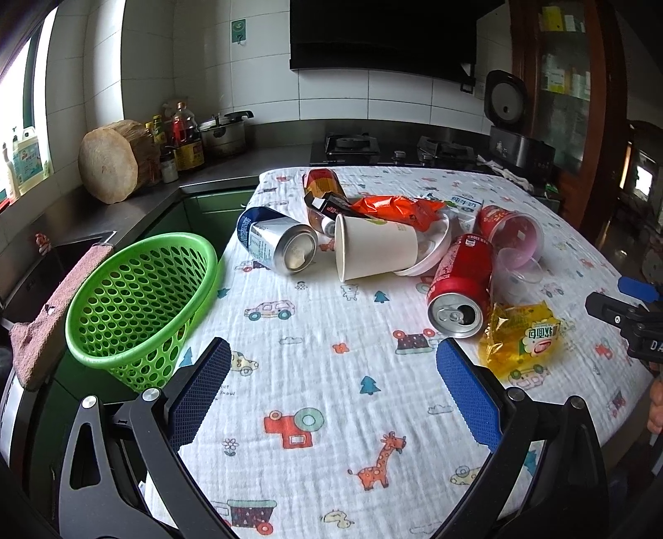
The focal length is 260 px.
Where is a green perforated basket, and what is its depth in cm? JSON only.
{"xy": [132, 315], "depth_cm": 36.6}
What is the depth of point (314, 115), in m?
1.061
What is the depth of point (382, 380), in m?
0.196
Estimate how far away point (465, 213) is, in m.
0.353
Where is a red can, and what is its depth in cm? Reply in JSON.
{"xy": [459, 294], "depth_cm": 19.5}
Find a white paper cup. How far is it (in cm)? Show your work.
Location: (369, 246)
Endpoints: (376, 219), (376, 274)
Apparent size = 274 - 219 = 55 px
True size ≈ 5.9 cm
Depth = focal length · true size / apparent size = 260 · 5.9 / 55 = 27.9 cm
